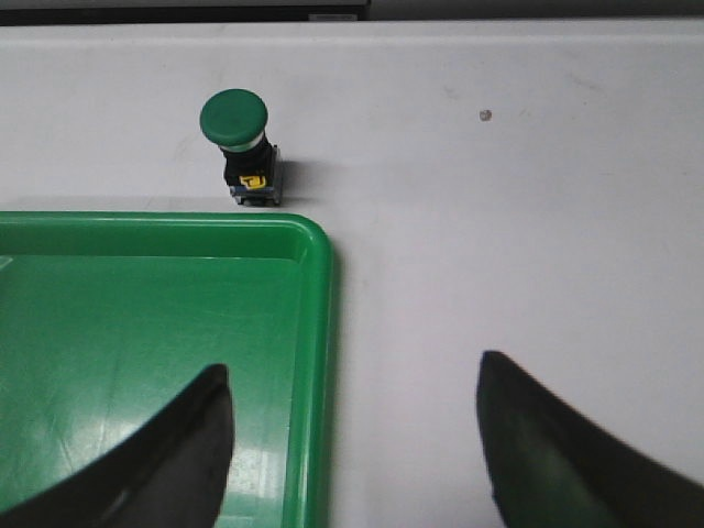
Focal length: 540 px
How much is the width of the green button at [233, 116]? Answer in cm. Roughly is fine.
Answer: Somewhere near 4 cm.
